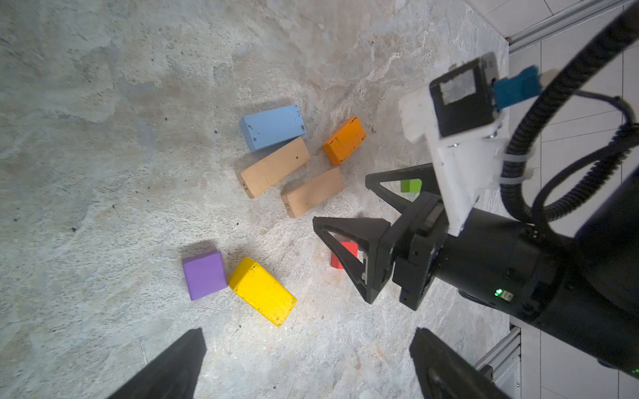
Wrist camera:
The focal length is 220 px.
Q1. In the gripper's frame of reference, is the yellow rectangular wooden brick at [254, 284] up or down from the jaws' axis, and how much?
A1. 4.9 centimeters down

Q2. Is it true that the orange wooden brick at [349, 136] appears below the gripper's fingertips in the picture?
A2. no

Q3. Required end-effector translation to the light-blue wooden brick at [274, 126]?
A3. 3.0 centimeters to the left / 6.1 centimeters up / 16.5 centimeters forward

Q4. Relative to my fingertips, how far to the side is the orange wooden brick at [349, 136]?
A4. 5.3 centimeters to the right

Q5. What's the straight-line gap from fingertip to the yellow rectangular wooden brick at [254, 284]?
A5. 10.7 centimeters

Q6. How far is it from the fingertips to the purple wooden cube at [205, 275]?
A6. 12.1 centimeters

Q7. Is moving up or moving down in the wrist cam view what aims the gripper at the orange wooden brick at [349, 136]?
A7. up

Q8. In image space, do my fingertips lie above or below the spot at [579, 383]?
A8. above

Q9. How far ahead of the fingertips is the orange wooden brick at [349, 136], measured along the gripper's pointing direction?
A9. 21.4 centimeters

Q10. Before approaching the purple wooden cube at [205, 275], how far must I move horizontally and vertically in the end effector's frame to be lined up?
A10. 8.2 centimeters to the left / 3.6 centimeters down

